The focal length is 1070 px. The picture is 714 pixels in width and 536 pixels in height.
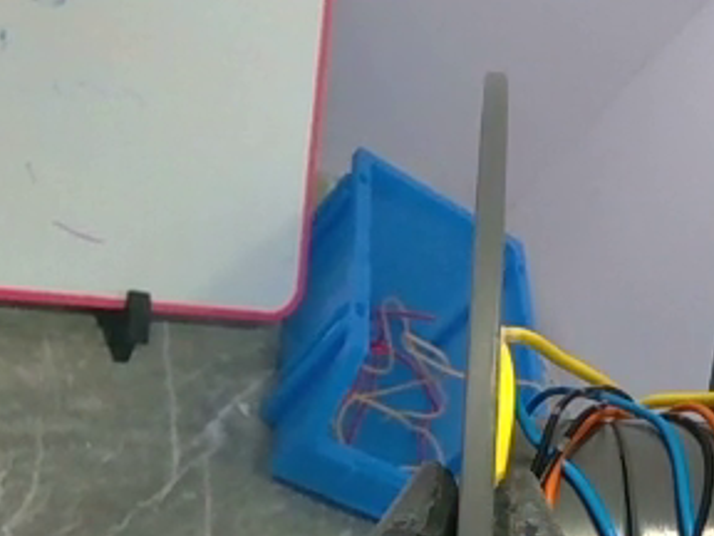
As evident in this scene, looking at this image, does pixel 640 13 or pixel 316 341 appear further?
pixel 640 13

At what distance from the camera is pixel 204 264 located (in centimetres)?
68.6

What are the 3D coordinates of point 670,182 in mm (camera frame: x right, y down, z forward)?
(282, -77, 938)

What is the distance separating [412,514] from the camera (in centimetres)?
12.1

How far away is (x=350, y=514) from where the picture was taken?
26.74 inches

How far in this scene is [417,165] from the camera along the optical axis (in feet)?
3.24

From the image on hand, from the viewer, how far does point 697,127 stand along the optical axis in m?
0.92

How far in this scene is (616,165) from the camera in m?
0.99

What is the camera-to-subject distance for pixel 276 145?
0.71 meters

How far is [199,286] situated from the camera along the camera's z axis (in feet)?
2.25

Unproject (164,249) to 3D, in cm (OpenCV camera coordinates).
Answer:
(-11.1, -1.0, 67.1)

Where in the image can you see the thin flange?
[489, 261]

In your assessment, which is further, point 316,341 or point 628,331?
point 628,331

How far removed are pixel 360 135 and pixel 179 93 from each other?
28.2 cm

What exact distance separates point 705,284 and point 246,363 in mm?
410

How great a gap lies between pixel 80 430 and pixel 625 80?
59.9 centimetres

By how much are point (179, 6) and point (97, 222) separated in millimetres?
138
